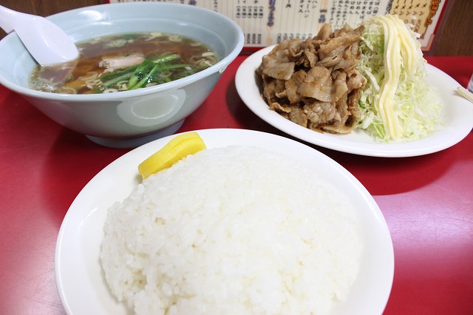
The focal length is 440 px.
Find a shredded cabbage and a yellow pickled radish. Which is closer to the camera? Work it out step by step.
Shredded cabbage: pixel (406, 95), depth ≈ 42.2 cm
Yellow pickled radish: pixel (171, 153), depth ≈ 30.9 cm
Depths: 30.9 < 42.2
Closer to the camera: yellow pickled radish
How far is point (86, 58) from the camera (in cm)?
39.6
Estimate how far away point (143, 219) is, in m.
0.272
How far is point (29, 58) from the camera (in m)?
0.372
